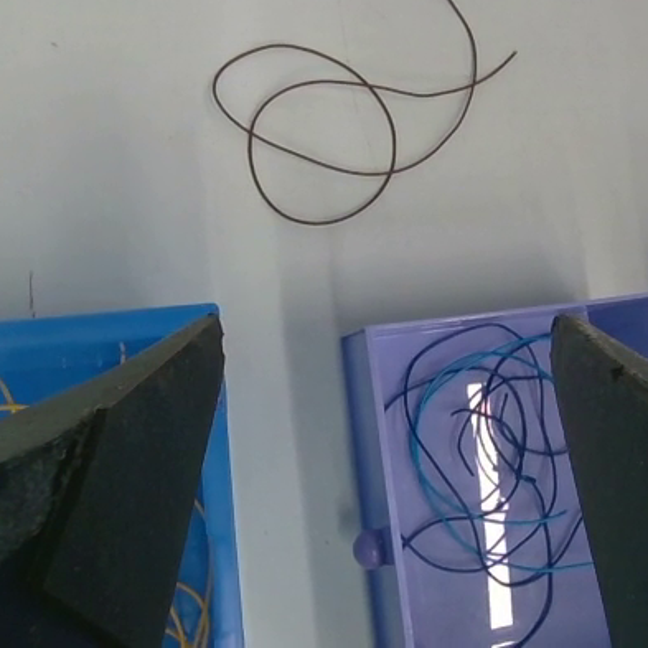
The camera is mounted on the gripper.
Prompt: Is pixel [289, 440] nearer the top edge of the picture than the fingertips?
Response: No.

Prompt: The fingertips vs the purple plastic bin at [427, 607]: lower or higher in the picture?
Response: Higher.

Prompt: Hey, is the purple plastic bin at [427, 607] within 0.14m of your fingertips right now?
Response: No.

